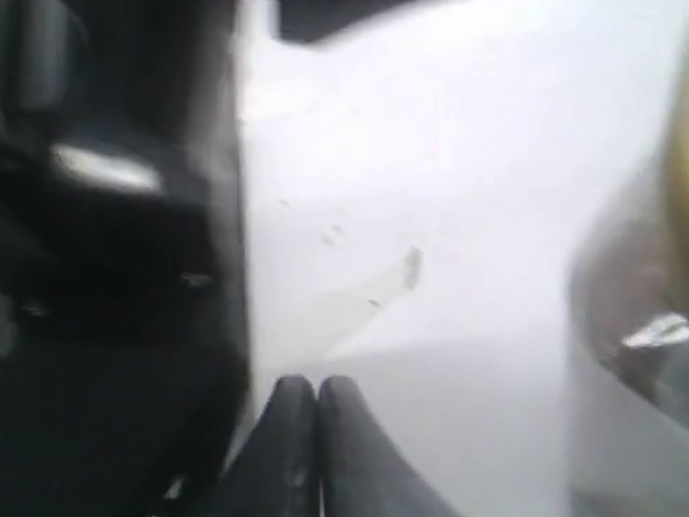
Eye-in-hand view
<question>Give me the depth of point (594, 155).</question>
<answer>28.1 centimetres</answer>
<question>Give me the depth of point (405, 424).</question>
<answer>25.2 centimetres</answer>
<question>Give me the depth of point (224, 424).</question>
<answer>26.3 centimetres</answer>
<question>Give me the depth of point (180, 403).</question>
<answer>26.7 centimetres</answer>
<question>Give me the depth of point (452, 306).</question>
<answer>26.8 centimetres</answer>
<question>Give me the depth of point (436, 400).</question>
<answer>25.3 centimetres</answer>
